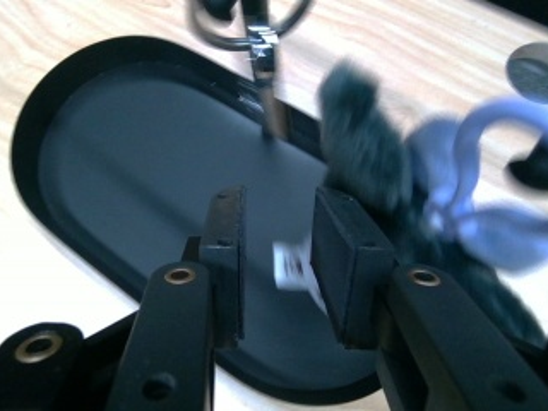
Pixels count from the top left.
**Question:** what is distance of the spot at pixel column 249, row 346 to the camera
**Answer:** 22.8 centimeters

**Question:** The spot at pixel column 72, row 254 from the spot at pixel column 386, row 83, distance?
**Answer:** 25.4 centimeters

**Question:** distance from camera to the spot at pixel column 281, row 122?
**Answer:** 25.0 centimeters

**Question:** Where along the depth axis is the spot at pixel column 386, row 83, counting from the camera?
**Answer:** 27.6 centimeters

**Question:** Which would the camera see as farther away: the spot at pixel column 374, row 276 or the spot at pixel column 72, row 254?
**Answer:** the spot at pixel column 72, row 254

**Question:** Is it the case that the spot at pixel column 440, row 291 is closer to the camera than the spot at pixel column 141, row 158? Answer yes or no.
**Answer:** yes

